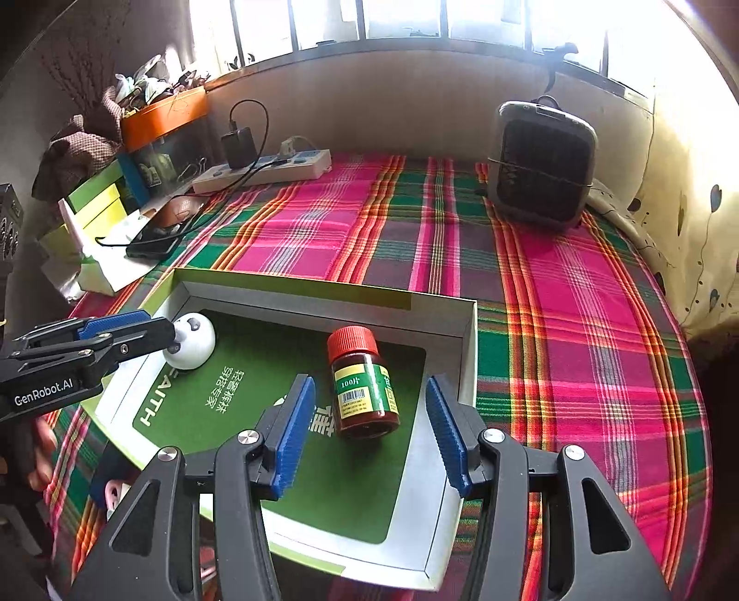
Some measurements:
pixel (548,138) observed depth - 20 cm
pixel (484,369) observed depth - 16 cm
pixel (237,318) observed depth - 20 cm
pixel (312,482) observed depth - 13 cm
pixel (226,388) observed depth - 16 cm
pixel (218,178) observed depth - 40 cm
